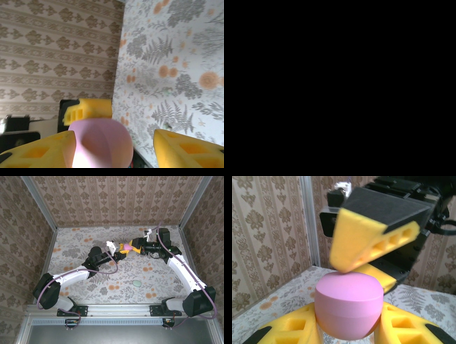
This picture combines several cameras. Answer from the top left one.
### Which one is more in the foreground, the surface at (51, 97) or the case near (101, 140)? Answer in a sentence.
Pretty sure it's the case near (101, 140).

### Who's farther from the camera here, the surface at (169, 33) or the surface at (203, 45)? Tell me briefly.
The surface at (169, 33).

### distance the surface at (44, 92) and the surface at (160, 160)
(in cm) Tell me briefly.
Around 74.0cm, point to point.

